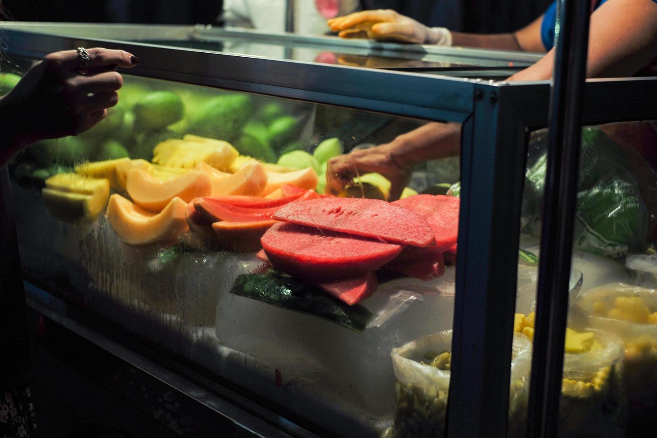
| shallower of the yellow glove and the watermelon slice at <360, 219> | the watermelon slice |
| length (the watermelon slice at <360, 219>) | 0.2 m |
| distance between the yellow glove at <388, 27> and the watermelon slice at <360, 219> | 0.7 m |
